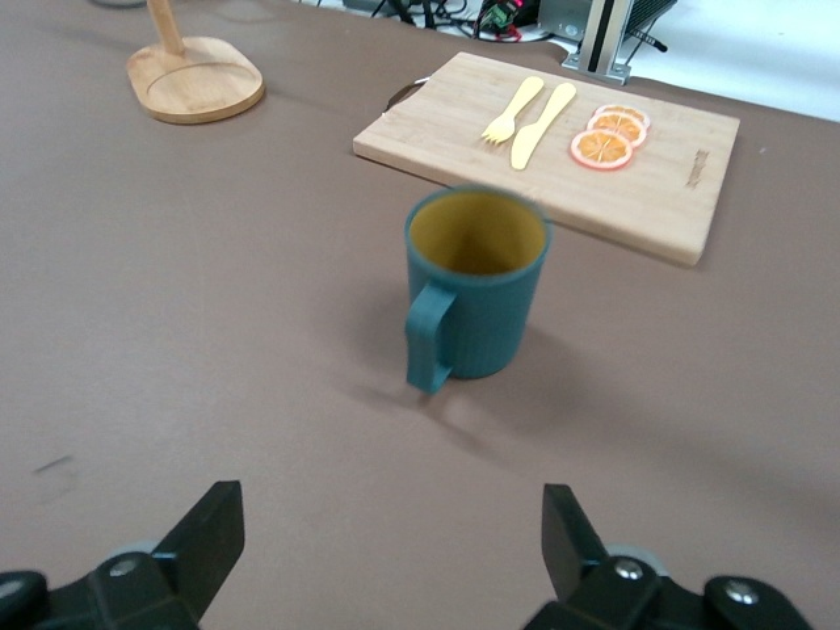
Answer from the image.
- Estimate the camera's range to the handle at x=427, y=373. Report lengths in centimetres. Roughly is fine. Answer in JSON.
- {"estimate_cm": 31}
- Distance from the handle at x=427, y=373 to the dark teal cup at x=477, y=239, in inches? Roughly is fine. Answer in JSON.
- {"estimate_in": 4}
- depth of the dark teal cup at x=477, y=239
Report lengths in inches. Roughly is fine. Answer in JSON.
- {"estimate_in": 13}
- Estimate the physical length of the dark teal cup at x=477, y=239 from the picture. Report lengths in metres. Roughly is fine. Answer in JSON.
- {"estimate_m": 0.12}
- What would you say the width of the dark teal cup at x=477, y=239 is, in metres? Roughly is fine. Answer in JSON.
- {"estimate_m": 0.07}
